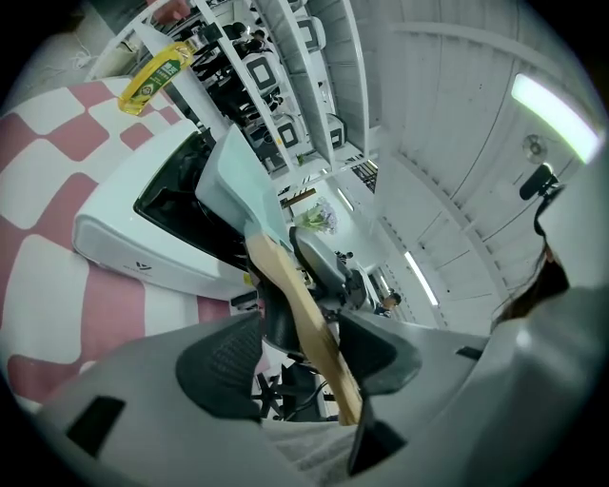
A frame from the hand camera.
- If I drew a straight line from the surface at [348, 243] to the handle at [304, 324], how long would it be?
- 508.9 centimeters
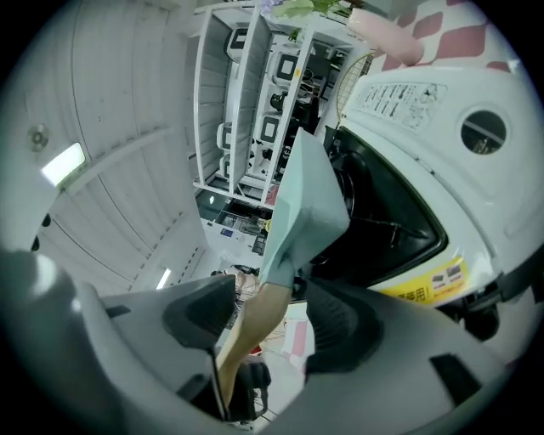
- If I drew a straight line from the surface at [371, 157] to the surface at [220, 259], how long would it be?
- 496.6 centimeters
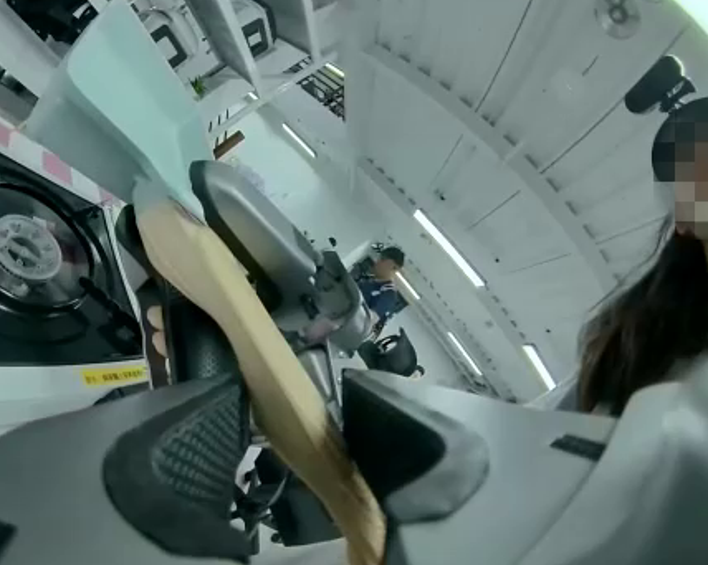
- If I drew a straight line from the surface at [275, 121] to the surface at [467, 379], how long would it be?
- 685.3 centimeters
